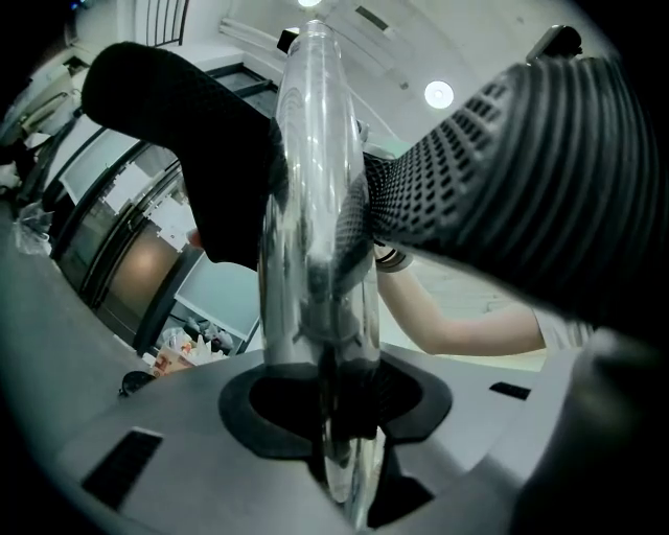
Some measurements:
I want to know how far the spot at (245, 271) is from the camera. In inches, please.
Roughly 68.9 inches.

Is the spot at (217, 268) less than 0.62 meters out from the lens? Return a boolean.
False

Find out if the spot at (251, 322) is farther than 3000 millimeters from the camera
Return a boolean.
False

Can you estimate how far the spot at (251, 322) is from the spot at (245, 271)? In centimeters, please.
Roughly 61.5 centimeters.

